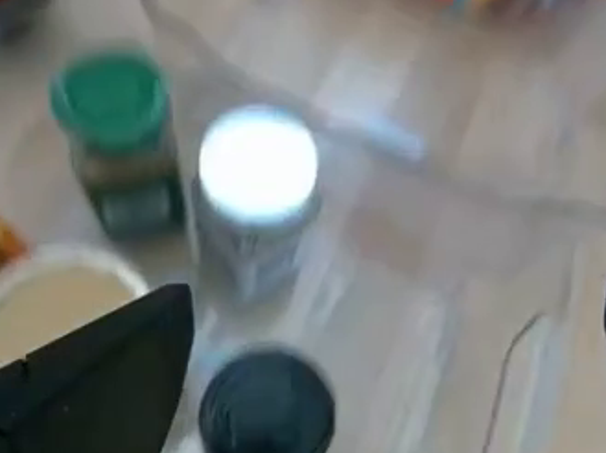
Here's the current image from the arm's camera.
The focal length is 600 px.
Scanning this photo from top to bottom, which of the green-lidded jar or the black lid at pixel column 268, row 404 do you reach last?
the black lid
If the image were rotated a full 360 degrees, which side would the green-lidded jar be on, left or right?
left
If x were measured rightward from the left edge, which of the green-lidded jar and the image centre would have the higher x, the object or the centre?
the centre
